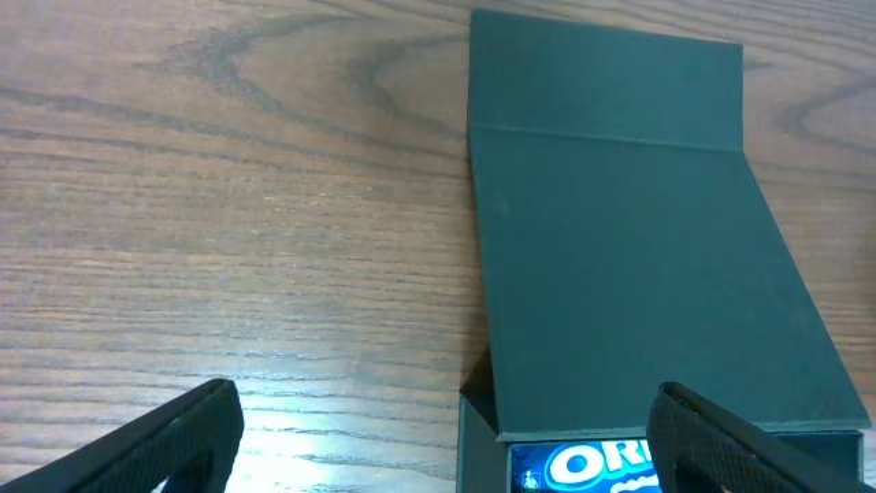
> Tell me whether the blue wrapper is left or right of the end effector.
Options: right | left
right
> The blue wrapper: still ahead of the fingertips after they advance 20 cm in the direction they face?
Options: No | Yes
No
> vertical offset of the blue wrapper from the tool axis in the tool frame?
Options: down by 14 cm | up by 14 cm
down by 14 cm
